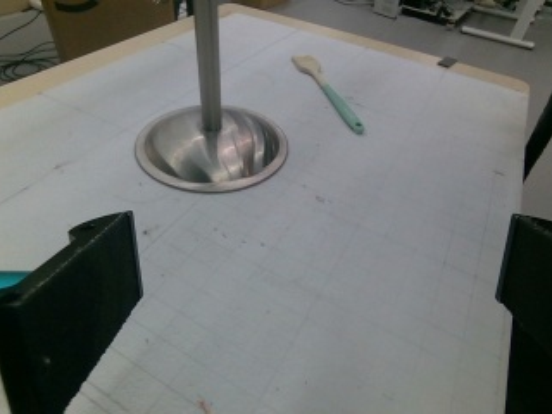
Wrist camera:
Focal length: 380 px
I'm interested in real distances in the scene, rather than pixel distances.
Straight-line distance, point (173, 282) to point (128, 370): 6.2 cm.
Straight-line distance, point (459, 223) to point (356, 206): 9.0 cm.
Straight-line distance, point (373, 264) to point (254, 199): 11.3 cm.
